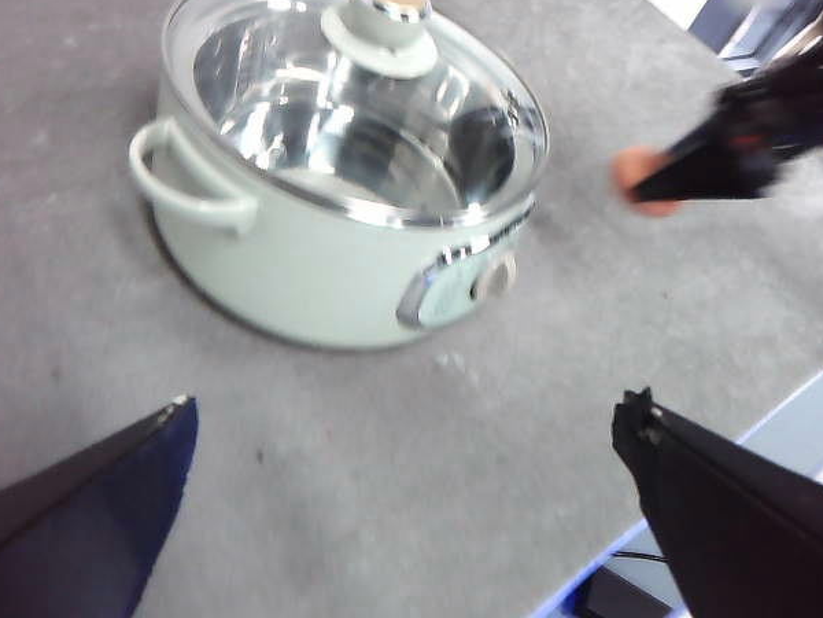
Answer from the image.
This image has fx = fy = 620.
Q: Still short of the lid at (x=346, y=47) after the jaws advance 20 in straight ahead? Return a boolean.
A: false
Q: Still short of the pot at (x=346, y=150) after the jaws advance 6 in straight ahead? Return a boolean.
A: true
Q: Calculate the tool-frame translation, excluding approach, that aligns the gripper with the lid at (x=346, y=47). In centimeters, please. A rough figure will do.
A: 3 to the left; 8 up
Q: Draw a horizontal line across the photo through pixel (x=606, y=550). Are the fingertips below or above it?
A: above
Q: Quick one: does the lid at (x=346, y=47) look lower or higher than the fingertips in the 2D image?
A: higher
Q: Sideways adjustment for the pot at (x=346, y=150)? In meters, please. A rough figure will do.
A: 0.05 to the left
